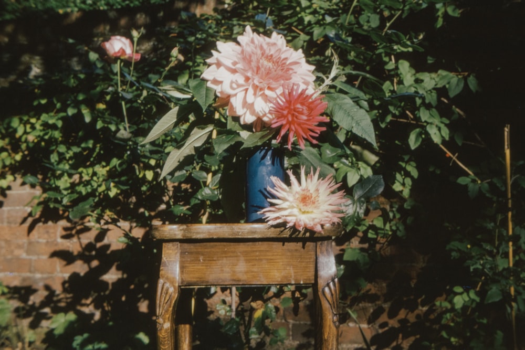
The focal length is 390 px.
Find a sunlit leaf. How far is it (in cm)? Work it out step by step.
Location: (350, 116)
Edges: (326, 95), (376, 145)
Apparent size = sqrt((376 - 326)^2 + (145 - 95)^2) = 71 px
Real size: about 16.0 cm
Depth = focal length * real size / apparent size = 390 * 16.0 / 71 = 87.9 cm
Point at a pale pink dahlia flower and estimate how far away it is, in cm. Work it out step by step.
Location: (255, 74)
Edges: (208, 86), (305, 60)
Apparent size = sqrt((305 - 208)^2 + (86 - 60)^2) = 100 px
Real size: about 21.4 cm
Depth = focal length * real size / apparent size = 390 * 21.4 / 100 = 83.5 cm
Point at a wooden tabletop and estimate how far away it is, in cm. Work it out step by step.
Location: (237, 232)
Edges: (151, 231), (340, 232)
Apparent size = sqrt((340 - 151)^2 + (232 - 231)^2) = 189 px
Real size: about 39.5 cm
Depth = focal length * real size / apparent size = 390 * 39.5 / 189 = 81.5 cm
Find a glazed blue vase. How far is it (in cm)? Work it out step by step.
Location: (262, 180)
Edges: (250, 222), (271, 147)
Apparent size = sqrt((271 - 250)^2 + (222 - 147)^2) = 78 px
Real size: about 17.5 cm
Depth = focal length * real size / apparent size = 390 * 17.5 / 78 = 87.5 cm
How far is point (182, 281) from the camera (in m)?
0.840
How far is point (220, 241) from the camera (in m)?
0.836
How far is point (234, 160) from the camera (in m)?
0.973
